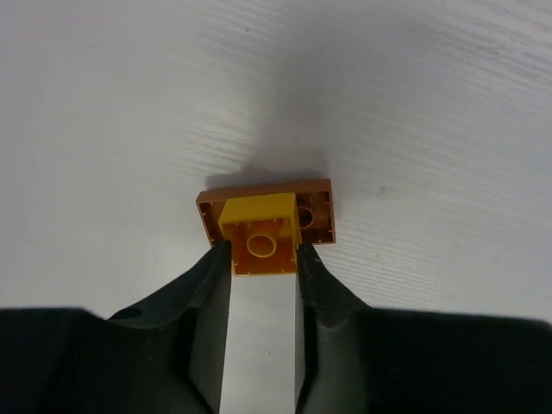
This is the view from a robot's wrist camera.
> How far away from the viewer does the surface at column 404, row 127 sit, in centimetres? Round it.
Around 14 centimetres
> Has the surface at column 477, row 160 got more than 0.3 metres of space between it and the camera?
No
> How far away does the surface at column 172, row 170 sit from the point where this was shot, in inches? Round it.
Around 7 inches
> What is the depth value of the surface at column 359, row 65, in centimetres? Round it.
Around 13 centimetres
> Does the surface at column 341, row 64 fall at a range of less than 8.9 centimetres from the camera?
No
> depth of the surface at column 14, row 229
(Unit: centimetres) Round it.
Around 20 centimetres
